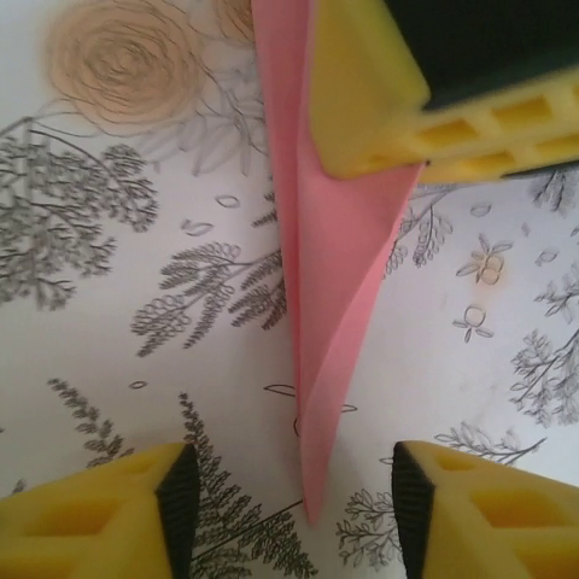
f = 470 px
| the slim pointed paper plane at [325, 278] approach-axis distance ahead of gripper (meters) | 0.020 |
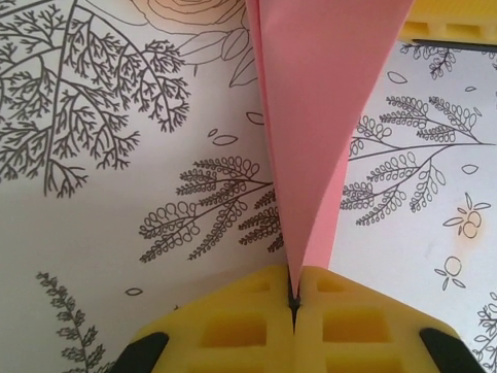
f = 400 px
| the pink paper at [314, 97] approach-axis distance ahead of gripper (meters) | 0.013 |
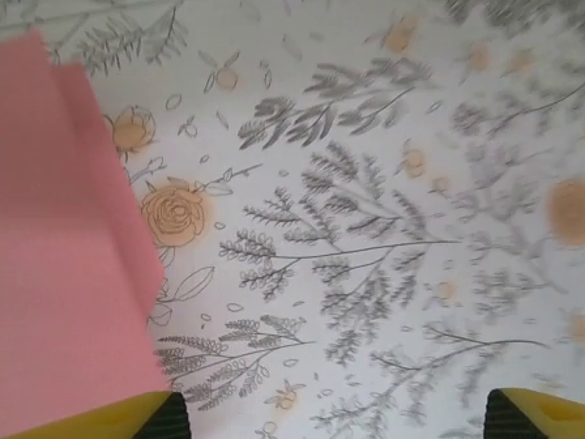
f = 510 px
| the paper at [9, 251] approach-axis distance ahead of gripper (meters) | 0.091 |
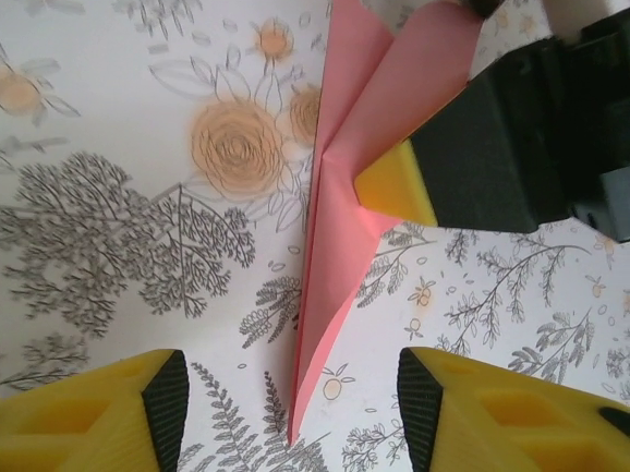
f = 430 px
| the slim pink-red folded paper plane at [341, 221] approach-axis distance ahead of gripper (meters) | 0.089 |
